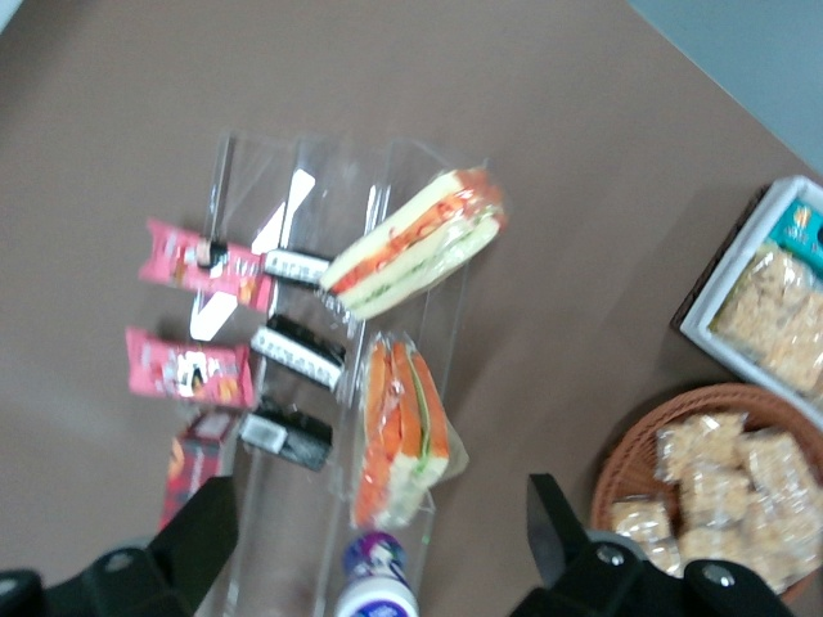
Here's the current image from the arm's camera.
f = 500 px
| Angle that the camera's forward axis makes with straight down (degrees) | 8° |
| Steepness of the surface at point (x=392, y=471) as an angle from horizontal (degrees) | 45° |
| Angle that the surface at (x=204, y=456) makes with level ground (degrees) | 6° |
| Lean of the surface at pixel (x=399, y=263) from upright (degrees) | 42° |
